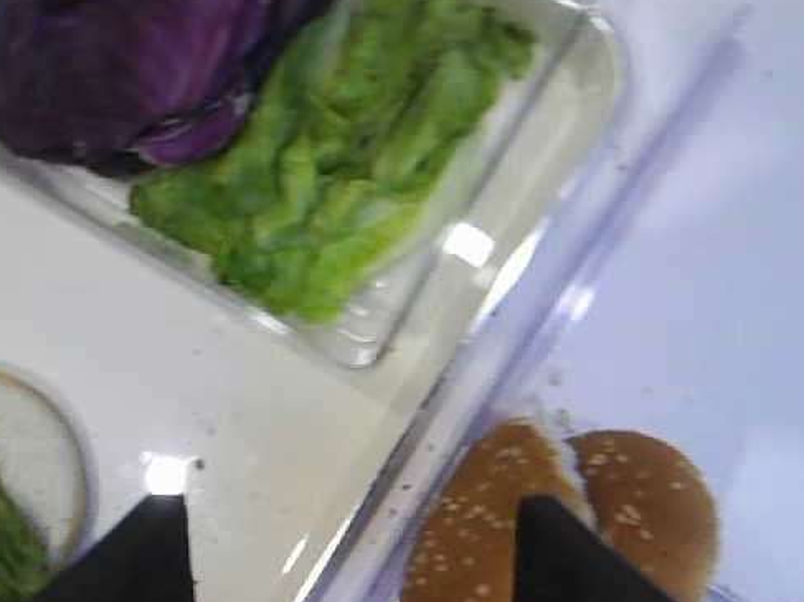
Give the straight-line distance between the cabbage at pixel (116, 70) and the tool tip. About 19.5 centimetres from the cabbage at pixel (116, 70).
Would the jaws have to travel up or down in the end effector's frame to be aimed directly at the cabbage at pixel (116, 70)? You'd move up.
